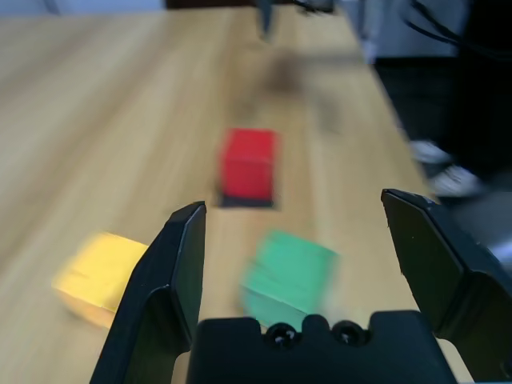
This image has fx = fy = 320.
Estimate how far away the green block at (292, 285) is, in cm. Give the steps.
Actual size ~ 3.9 cm
Opposite edges: (249, 269), (322, 296)
Apparent size = sqrt((322 - 249)**2 + (296 - 269)**2) = 78 px
Distance = focal length * actual size / apparent size = 320 * 3.9 / 78 = 16.0 cm
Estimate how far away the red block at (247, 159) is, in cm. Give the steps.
Actual size ~ 5.5 cm
Opposite edges: (245, 198), (250, 129)
Apparent size = sqrt((250 - 245)**2 + (198 - 129)**2) = 69 px
Distance = focal length * actual size / apparent size = 320 * 5.5 / 69 = 25.5 cm
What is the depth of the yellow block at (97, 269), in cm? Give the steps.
Actual size ~ 4.6 cm
Opposite edges: (77, 313), (114, 235)
Apparent size = sqrt((114 - 77)**2 + (313 - 235)**2) = 86 px
Distance = focal length * actual size / apparent size = 320 * 4.6 / 86 = 17.1 cm
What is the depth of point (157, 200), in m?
0.25
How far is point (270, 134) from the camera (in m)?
0.25
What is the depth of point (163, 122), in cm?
33.8
